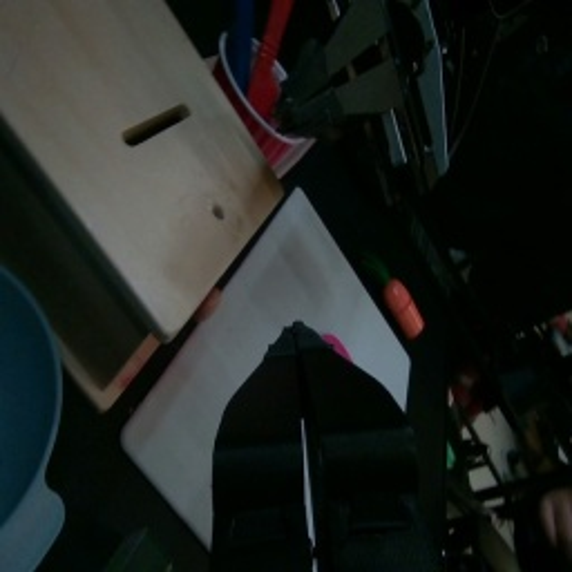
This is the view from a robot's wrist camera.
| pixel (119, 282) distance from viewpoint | 160 mm. |
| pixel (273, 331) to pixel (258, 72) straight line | 186 mm. |
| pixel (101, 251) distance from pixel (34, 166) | 38 mm. |
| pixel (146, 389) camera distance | 259 mm. |
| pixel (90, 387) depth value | 226 mm. |
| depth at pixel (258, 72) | 316 mm. |
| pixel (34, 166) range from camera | 151 mm. |
